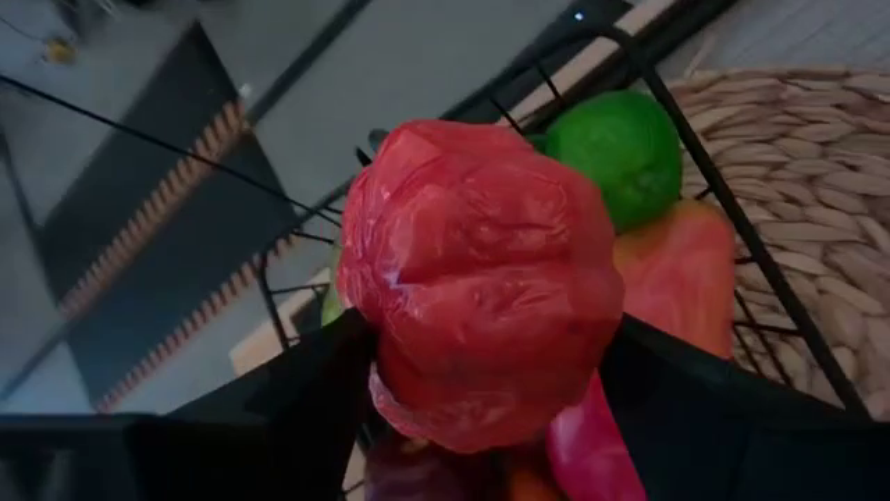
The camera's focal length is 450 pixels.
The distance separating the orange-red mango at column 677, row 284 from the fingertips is 8 cm.
